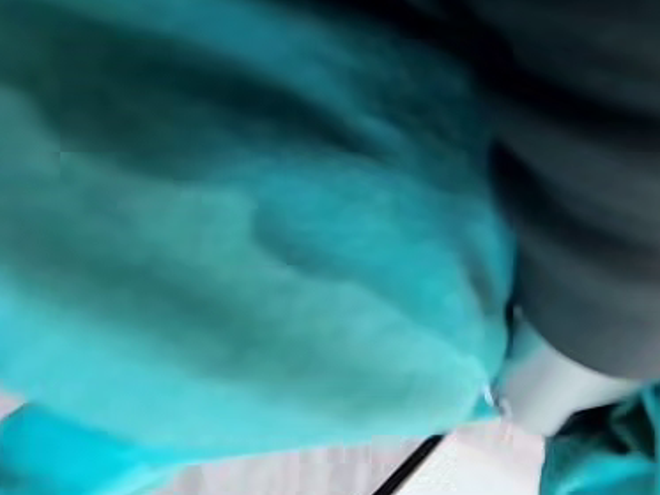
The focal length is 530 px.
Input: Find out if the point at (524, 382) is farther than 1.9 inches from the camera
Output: Yes.
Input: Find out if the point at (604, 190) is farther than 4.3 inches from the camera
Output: No.
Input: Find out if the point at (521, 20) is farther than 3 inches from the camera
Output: No.
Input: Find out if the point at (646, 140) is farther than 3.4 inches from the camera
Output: No.
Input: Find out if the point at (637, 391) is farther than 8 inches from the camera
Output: No.
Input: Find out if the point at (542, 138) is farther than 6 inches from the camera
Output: No.
